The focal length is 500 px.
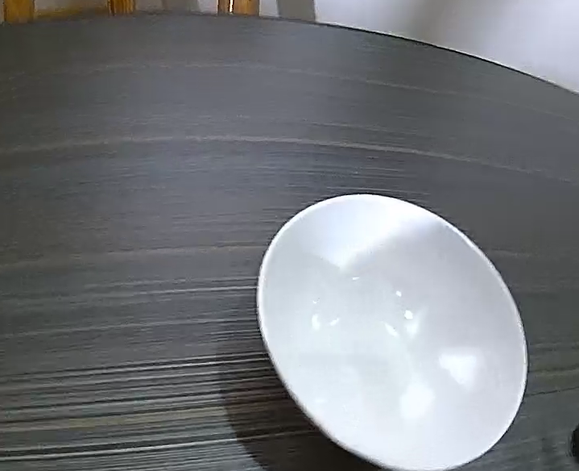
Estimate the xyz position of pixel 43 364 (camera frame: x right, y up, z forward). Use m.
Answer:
(-0.100, -0.049, 0.178)

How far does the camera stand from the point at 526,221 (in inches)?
12.29

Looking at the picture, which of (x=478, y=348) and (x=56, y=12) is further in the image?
(x=56, y=12)

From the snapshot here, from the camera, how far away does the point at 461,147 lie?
0.335 meters

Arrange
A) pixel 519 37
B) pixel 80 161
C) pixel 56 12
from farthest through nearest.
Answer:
pixel 519 37
pixel 56 12
pixel 80 161

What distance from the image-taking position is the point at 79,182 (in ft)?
0.778

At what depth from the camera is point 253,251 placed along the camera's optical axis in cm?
23.6

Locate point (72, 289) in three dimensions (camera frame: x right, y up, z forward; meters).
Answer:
(-0.094, -0.020, 0.202)

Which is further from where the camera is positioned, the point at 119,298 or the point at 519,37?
the point at 519,37

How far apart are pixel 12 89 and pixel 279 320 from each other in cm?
23.4

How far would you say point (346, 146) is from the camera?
30.0cm

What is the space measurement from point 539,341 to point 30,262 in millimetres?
271

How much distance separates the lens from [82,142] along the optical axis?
0.834 feet

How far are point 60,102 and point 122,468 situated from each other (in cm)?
21.5

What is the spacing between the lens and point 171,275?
8.57 inches

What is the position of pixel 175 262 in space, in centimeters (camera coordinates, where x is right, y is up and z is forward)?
(-5.2, -1.2, 22.2)

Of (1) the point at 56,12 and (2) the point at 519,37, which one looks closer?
(1) the point at 56,12

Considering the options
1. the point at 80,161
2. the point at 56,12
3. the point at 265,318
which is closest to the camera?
the point at 265,318

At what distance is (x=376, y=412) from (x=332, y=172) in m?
0.143

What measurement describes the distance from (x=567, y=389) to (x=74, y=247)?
10.70 inches

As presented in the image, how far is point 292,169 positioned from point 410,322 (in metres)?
0.111

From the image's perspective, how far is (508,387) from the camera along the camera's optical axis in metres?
0.172

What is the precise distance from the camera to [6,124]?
252 millimetres
